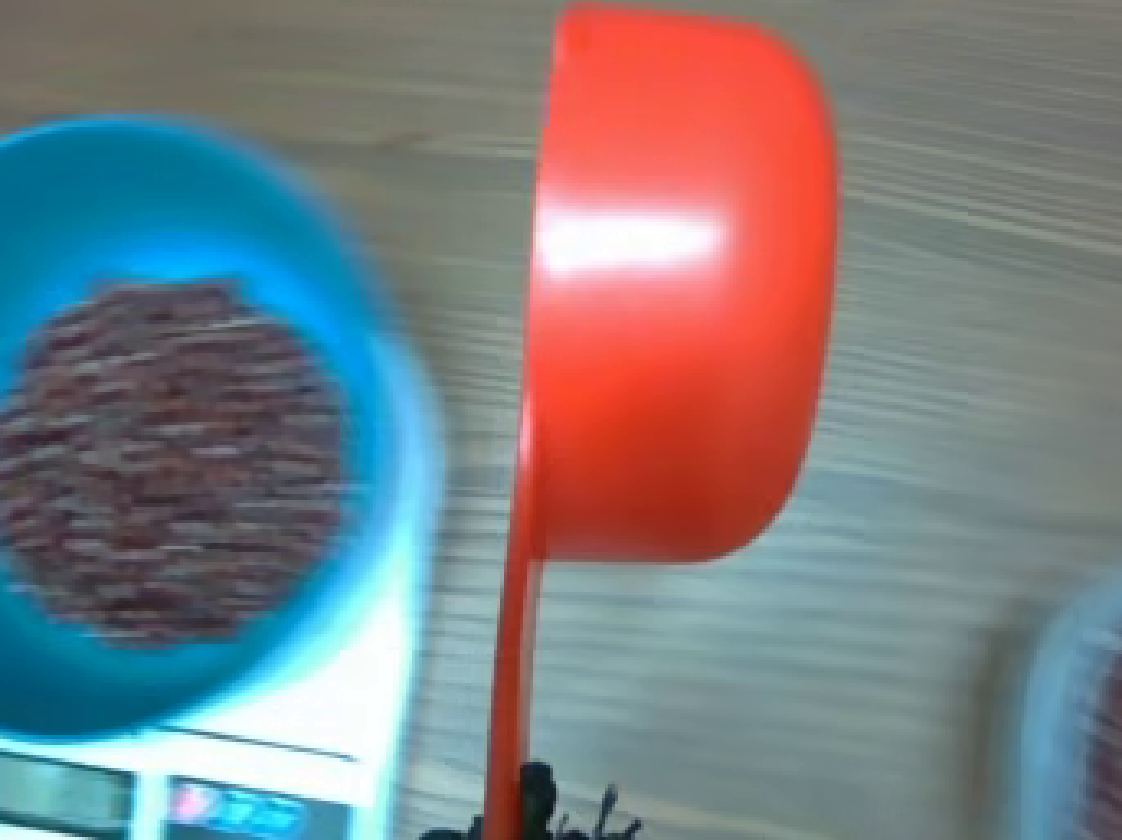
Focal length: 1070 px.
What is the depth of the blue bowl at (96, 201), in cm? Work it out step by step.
Real size ≈ 16.6 cm
Opposite edges: (91, 119), (91, 737)
Apparent size = 737 − 119 = 618 px
Distance from the camera = focal length × real size ÷ apparent size = 1070 × 16.6 ÷ 618 = 28.7 cm
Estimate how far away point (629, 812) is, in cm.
35.1
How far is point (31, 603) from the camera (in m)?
0.328
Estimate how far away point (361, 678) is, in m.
0.341
